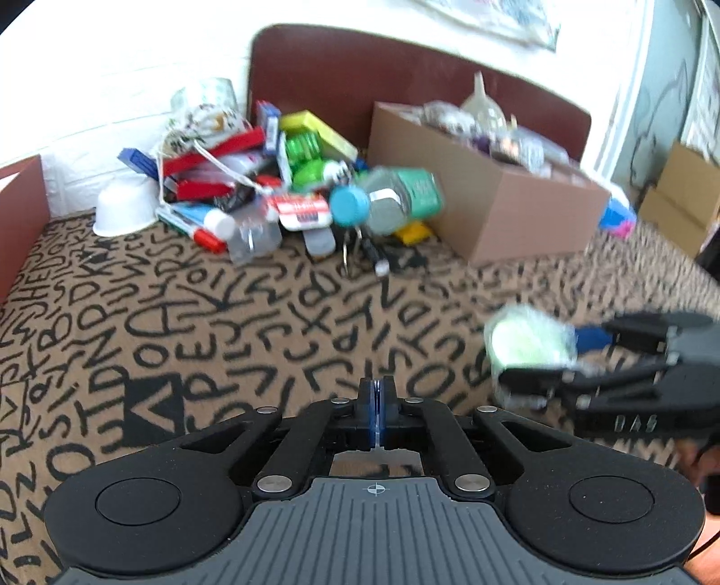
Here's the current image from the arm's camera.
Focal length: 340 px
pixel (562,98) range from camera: 61.8 centimetres
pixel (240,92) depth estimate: 39.8 centimetres
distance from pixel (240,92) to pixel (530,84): 59.5 centimetres
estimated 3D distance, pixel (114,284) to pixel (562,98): 94.1 centimetres
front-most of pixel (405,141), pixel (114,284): pixel (114,284)
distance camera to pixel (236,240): 30.8 centimetres
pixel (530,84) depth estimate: 56.5 centimetres
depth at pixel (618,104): 74.6 centimetres
